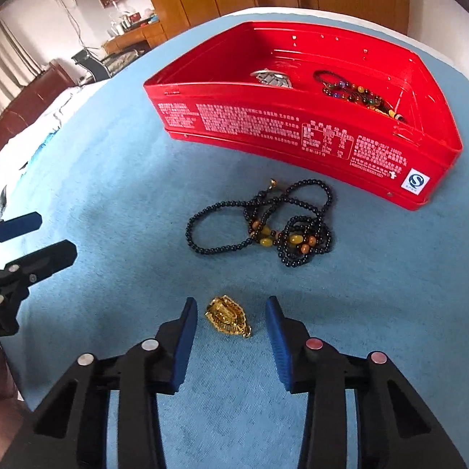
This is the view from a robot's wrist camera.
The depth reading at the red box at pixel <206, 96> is 12.9 cm.
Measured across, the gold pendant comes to 1.9 cm.
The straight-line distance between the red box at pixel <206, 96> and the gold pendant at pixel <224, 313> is 14.3 cm.
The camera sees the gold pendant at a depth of 12.0 cm.
